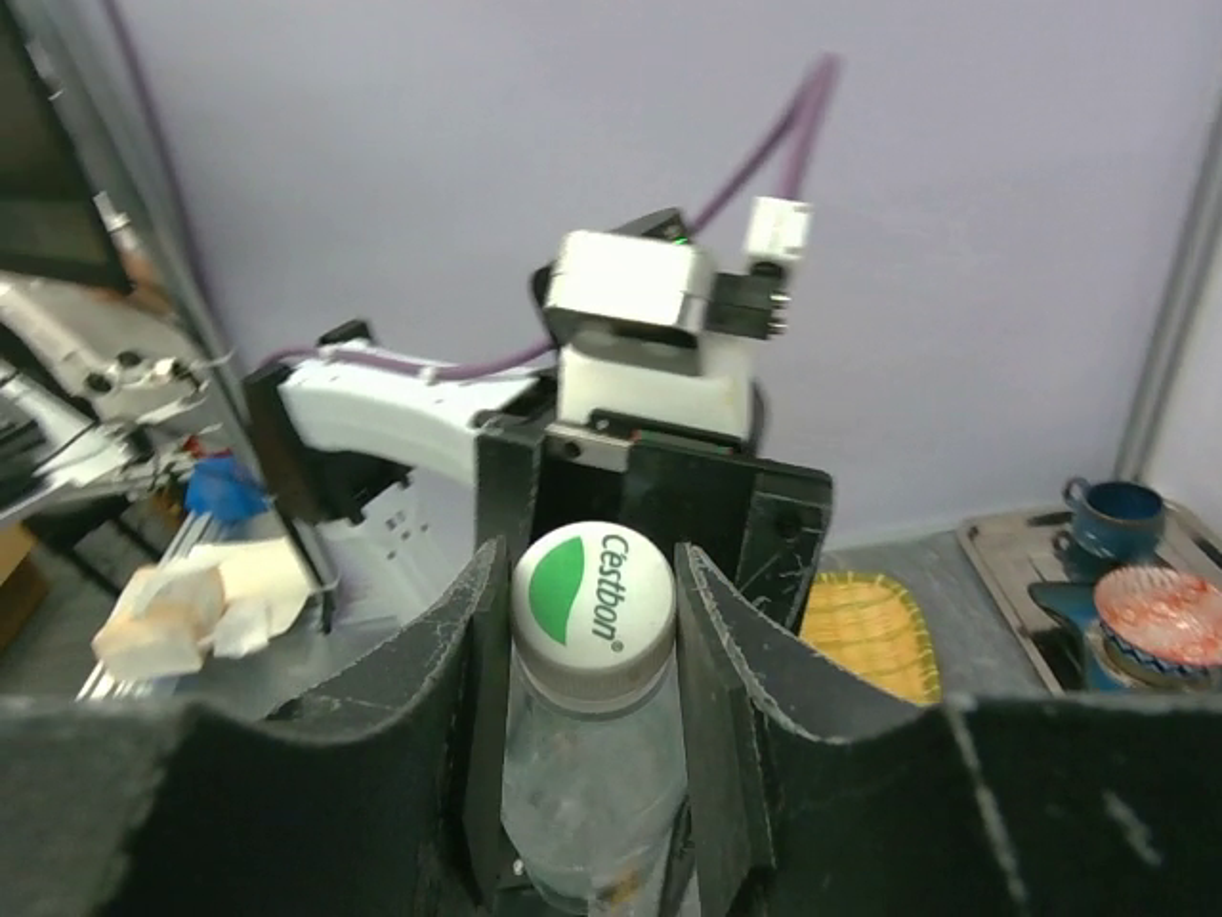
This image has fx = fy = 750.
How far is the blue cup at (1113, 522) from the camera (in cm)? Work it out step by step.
True span ≈ 9.1 cm
Edges: (1111, 560), (1116, 480)
Span in pixels = √((1116 - 1111)² + (560 - 480)²) = 80 px
Distance = focal length × true span / span in pixels = 750 × 9.1 / 80 = 85.3 cm
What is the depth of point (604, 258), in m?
0.19
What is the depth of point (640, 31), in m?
0.64
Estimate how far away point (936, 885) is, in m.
0.04
